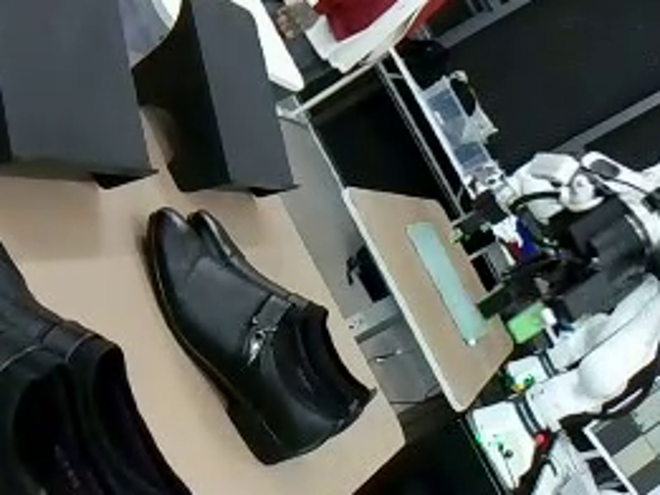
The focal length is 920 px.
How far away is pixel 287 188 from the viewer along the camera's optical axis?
116.1 centimetres

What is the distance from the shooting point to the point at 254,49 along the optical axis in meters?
1.169

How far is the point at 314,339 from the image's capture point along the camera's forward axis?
0.910 metres

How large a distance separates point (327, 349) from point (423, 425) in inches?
56.58

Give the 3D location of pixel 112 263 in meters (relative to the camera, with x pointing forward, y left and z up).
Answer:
(0.799, 0.193, -0.013)

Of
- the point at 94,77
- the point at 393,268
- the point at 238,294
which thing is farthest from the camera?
the point at 393,268

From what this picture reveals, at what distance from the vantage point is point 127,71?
822mm

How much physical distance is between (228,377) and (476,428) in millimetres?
1343

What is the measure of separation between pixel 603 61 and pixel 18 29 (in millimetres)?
4345

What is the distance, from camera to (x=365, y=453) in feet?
3.593

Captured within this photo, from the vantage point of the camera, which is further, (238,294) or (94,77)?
(238,294)

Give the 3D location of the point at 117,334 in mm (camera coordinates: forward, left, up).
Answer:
(751, 178, -71)

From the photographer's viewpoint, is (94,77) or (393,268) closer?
(94,77)

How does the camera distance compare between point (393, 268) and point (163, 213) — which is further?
point (393, 268)

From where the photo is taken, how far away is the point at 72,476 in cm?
48.7

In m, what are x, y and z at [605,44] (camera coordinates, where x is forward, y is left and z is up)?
(4.586, -1.421, 1.087)

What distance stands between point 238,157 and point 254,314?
0.249 metres

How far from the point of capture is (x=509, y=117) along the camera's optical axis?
481.3 centimetres

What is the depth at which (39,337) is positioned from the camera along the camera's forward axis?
494mm

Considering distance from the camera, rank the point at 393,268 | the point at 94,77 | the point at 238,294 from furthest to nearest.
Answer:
1. the point at 393,268
2. the point at 238,294
3. the point at 94,77

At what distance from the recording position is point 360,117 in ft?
16.375

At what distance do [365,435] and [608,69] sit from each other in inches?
154.34

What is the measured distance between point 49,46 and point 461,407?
167.3cm
